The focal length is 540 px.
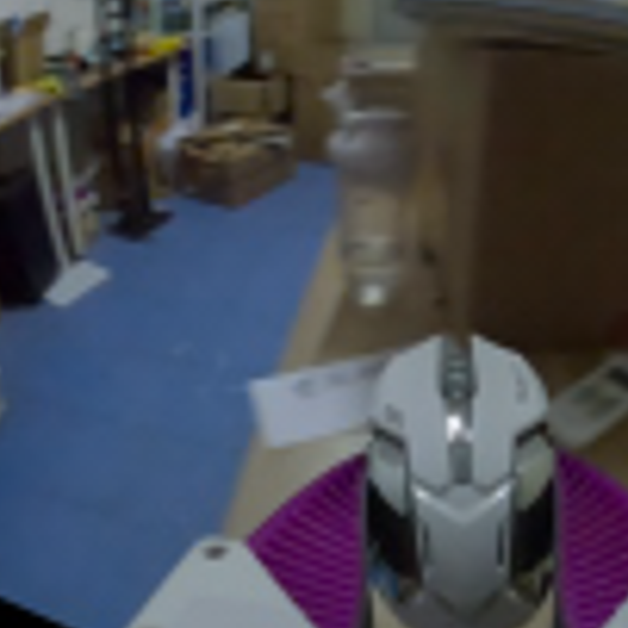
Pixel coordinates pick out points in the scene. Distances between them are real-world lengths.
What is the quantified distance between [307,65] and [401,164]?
2.83 m

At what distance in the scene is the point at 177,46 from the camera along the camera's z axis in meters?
2.78

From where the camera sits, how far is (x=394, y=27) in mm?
3276

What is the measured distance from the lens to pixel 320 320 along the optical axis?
618 millimetres

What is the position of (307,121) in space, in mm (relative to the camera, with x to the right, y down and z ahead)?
(-72, -1172, 3217)

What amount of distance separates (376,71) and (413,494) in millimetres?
886

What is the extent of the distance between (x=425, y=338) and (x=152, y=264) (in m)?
1.90

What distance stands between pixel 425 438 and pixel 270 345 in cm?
168.0

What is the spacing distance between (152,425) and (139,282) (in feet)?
2.71

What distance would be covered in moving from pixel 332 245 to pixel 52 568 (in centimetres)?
105.3

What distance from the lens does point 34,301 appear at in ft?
6.65

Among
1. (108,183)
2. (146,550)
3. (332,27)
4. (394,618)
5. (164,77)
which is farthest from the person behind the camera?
(332,27)

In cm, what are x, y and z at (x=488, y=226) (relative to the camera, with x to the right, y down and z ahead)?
(15.1, -7.6, 45.6)

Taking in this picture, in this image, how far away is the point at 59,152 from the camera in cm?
208.9

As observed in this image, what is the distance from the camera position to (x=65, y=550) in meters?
1.13

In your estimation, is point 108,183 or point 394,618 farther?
point 108,183

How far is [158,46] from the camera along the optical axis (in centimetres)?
268.4

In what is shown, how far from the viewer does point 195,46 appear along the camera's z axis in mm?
2982

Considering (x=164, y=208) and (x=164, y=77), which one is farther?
(x=164, y=77)

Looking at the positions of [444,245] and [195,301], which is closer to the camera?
[444,245]

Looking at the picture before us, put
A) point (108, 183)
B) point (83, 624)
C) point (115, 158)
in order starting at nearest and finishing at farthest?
point (83, 624) → point (115, 158) → point (108, 183)

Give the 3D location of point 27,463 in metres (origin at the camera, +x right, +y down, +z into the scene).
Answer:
(-0.857, 0.445, 1.363)

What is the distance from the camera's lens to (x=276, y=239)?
242.4 centimetres
